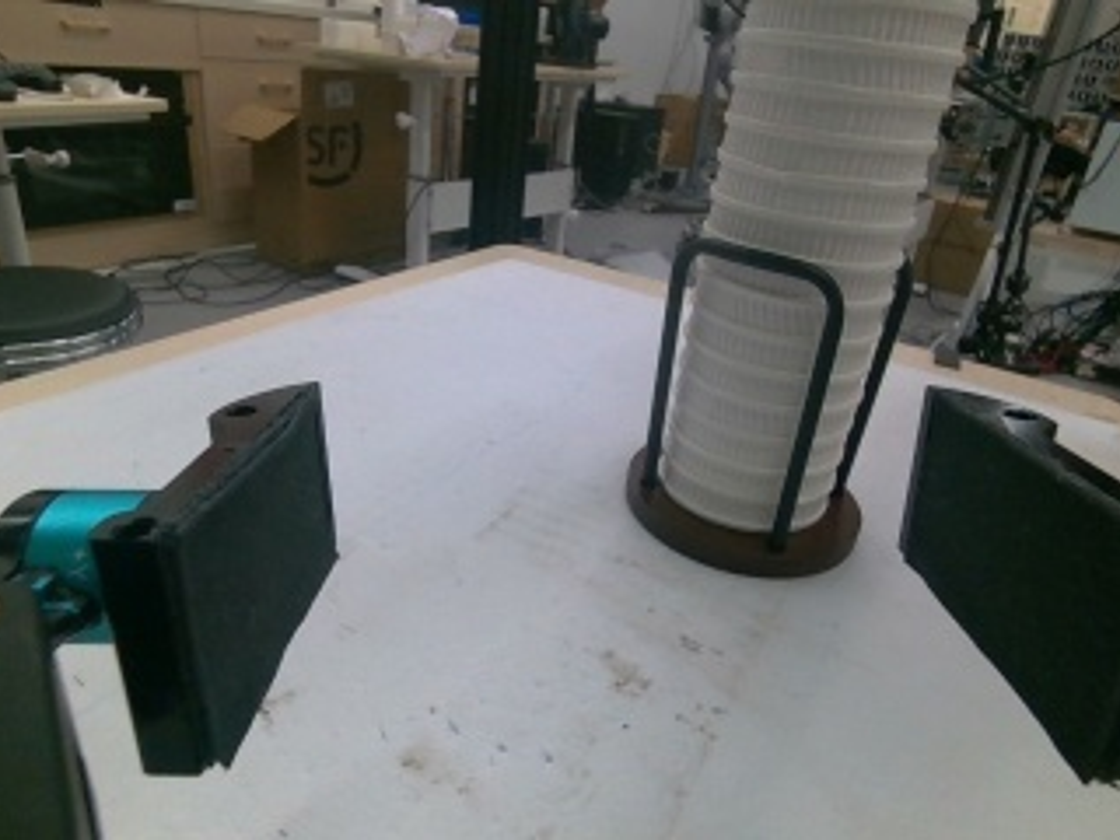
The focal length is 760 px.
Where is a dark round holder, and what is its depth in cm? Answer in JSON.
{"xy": [782, 551], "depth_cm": 31.2}
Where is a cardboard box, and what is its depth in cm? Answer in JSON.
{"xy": [330, 148], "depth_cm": 245.6}
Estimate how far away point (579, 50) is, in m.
3.43
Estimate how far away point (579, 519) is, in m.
0.34
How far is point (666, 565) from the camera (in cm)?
31.5
